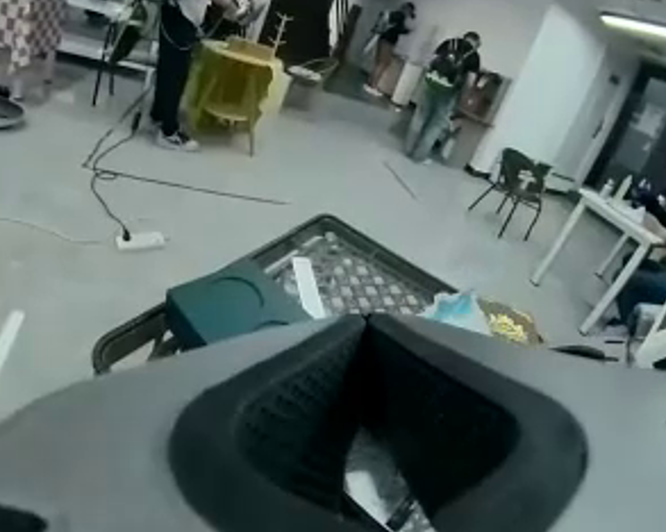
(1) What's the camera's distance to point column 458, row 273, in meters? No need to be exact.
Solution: ~2.2 m.
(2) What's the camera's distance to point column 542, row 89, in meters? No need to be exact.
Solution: ~3.5 m.
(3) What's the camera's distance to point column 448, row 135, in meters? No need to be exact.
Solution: ~3.9 m.
